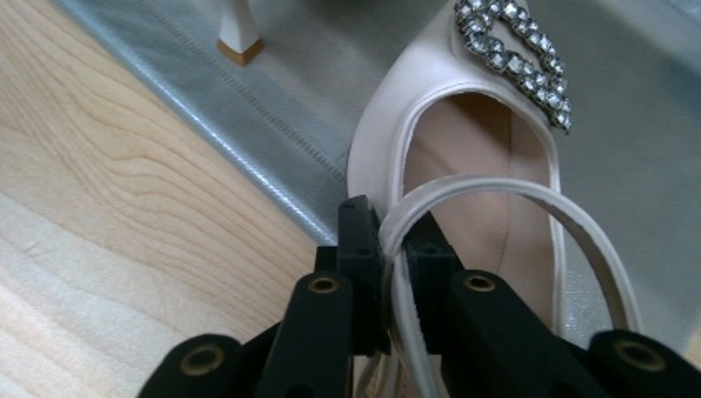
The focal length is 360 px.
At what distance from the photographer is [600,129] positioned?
0.613 feet

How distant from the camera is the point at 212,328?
0.137 m

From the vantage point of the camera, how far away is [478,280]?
0.072m

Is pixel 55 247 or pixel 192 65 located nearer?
pixel 55 247

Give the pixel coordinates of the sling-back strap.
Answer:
(467,184)

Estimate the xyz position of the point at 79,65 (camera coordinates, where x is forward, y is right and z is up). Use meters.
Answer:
(0.158, -0.119, 0.058)

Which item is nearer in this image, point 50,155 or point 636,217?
point 50,155

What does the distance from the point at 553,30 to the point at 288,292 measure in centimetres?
19.9

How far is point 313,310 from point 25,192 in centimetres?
14.5

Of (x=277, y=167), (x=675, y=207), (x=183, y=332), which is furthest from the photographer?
(x=675, y=207)

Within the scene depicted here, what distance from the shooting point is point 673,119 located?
19.5 cm

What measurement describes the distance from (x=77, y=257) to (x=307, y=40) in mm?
136

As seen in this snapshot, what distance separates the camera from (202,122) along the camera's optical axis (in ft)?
0.506

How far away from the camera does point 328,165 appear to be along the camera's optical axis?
160 mm

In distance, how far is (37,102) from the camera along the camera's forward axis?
151mm

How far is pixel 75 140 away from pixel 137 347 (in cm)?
8.8

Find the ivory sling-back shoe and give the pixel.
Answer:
(465, 125)

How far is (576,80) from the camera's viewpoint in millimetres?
193

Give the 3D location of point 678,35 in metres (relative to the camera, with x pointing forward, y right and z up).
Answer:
(0.212, 0.193, 0.096)
